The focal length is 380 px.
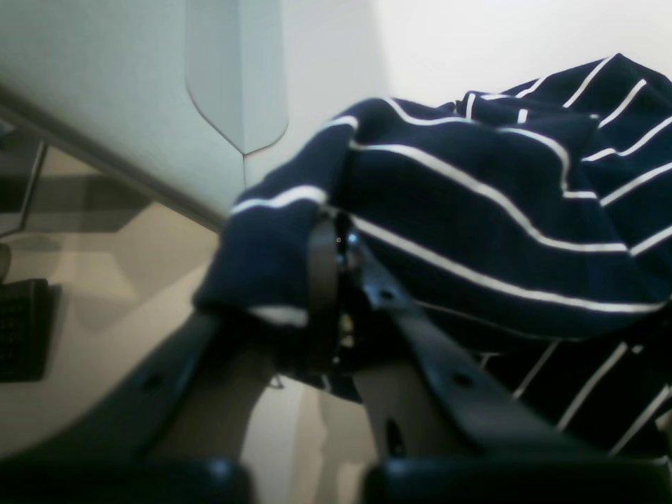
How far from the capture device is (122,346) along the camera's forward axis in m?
0.42

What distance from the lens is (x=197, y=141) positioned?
331 millimetres

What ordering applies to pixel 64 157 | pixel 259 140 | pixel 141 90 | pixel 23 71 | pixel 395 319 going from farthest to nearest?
pixel 64 157, pixel 259 140, pixel 141 90, pixel 23 71, pixel 395 319

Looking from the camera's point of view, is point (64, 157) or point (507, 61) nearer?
point (507, 61)

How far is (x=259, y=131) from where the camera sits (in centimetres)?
41.8

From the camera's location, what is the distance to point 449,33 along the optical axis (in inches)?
13.78

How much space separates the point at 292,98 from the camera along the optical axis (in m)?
0.41

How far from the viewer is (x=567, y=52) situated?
299mm

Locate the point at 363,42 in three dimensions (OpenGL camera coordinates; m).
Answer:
(0.027, 0.214, -0.391)

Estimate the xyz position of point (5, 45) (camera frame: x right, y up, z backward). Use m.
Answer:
(-0.173, 0.108, -0.187)

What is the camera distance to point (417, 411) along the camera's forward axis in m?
0.07

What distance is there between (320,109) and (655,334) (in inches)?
12.74

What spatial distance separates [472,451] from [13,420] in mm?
628

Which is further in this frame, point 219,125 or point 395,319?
point 219,125

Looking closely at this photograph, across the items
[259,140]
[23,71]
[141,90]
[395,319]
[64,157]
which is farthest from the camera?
[64,157]

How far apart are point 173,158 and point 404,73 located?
222 millimetres

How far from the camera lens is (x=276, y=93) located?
1.393 feet

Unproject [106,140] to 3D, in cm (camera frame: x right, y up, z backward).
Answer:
(-14.9, 7.2, -23.7)

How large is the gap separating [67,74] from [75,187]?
0.39 metres

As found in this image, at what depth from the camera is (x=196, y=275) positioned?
1.332 feet

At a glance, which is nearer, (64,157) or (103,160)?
(103,160)

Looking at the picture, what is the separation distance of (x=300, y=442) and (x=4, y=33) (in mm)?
333

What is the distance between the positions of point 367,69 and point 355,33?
0.172ft
